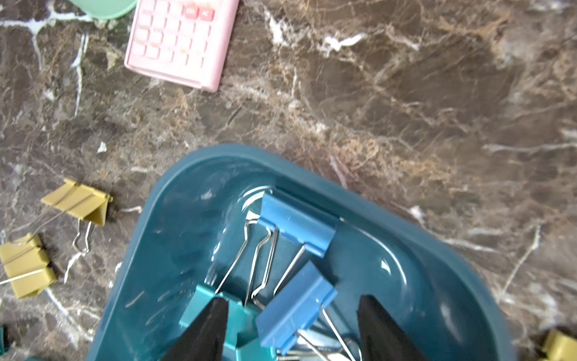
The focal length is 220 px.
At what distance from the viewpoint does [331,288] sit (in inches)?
5.47

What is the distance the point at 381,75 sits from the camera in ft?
0.481

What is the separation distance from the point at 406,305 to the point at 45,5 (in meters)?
0.404

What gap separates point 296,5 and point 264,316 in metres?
0.204

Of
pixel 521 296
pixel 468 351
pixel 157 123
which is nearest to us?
pixel 468 351

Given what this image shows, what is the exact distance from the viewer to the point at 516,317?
0.127 meters

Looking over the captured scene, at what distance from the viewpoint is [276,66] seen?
0.163 metres

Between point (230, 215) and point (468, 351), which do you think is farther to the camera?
point (230, 215)

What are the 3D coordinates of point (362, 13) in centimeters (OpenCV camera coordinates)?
(5.0, -10.5, 15.0)

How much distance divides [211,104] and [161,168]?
0.066 m

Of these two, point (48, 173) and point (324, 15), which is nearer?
point (324, 15)

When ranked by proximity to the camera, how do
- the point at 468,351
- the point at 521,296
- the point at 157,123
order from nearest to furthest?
the point at 468,351 < the point at 521,296 < the point at 157,123

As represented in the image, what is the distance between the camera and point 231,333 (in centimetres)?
14.4

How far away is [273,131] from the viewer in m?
0.163

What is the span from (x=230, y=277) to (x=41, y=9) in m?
0.309

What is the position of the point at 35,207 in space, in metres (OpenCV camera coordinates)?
(-0.257, 0.025, 0.219)

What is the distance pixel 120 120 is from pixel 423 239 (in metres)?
0.243

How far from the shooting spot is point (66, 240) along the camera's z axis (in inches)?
8.23

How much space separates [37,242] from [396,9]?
0.363m

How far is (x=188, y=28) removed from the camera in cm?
16.2

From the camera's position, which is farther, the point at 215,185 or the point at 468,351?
the point at 215,185

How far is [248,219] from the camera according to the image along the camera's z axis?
0.162 m

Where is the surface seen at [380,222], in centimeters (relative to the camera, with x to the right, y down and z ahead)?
(3.5, 1.5, 8.3)
